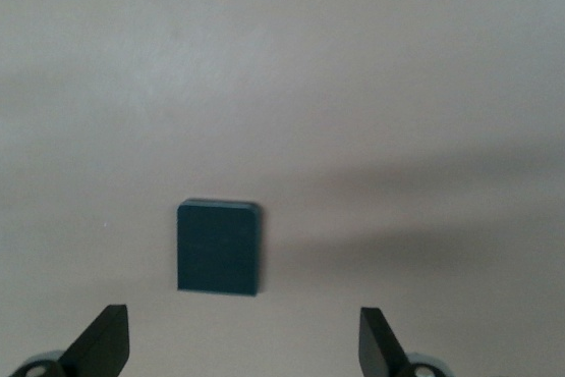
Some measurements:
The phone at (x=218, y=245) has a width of 76mm.
